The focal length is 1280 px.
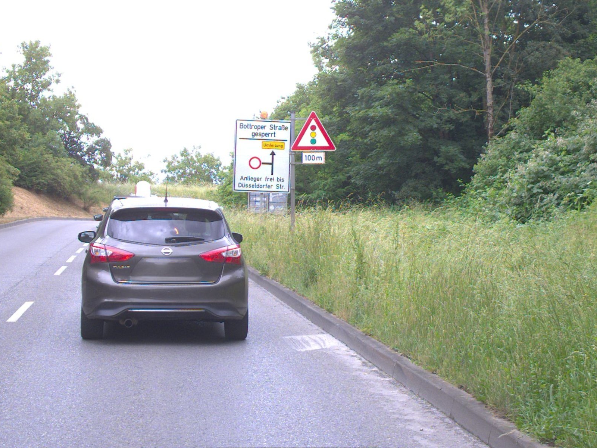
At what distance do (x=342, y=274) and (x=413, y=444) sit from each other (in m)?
7.91

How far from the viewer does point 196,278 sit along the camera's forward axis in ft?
42.5

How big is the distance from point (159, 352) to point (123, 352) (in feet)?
1.23

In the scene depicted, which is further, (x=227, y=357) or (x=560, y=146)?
(x=560, y=146)

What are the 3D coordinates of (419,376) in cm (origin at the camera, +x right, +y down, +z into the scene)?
(98, 122, 1035)

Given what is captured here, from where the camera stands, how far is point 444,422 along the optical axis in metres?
8.95

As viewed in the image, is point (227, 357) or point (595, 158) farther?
point (595, 158)

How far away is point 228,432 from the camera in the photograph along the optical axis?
847 centimetres

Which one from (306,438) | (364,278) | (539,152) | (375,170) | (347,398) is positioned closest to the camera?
(306,438)

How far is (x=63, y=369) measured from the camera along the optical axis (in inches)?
442

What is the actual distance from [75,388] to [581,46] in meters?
38.4

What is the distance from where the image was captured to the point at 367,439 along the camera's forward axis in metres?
8.28

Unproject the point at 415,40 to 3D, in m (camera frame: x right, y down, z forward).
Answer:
(3.86, -5.99, 41.97)

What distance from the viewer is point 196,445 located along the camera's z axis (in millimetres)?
8000

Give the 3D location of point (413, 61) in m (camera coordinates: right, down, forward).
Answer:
(3.84, -5.42, 42.84)

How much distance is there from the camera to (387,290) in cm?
1362

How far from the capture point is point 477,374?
30.7ft

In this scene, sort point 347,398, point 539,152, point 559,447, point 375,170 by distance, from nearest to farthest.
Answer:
point 559,447 < point 347,398 < point 539,152 < point 375,170

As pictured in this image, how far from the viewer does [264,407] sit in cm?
938

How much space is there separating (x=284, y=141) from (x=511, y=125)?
10.7 metres

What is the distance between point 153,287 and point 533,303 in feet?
15.8

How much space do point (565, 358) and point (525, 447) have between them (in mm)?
1376

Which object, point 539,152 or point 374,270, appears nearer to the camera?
point 374,270
